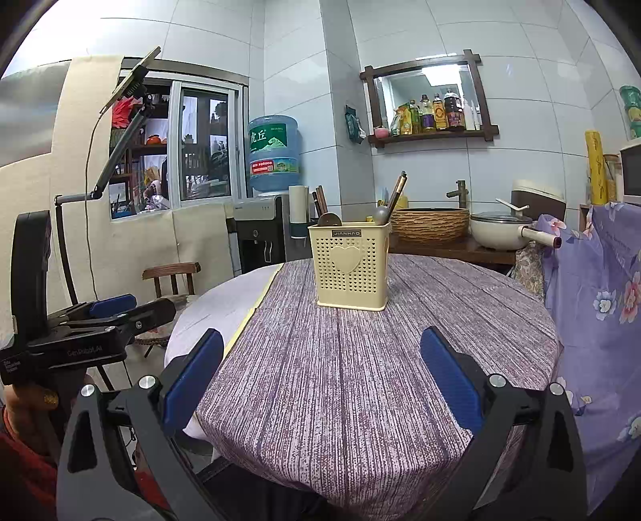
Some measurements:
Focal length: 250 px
toward the cream perforated utensil holder located at (350, 254), the camera-relative depth direction for the woven basket located at (415, 225): closer
Pushing the cream perforated utensil holder located at (350, 254) to the purple striped cloth located at (325, 400) moves it, in depth from the camera, closer
The cream perforated utensil holder located at (350, 254) is the target; the vertical direction the purple striped cloth located at (325, 400) needs to travel in the image is up.
Along the image's vertical axis, the purple striped cloth located at (325, 400) is displaced from the woven basket located at (415, 225) in this direction: down.
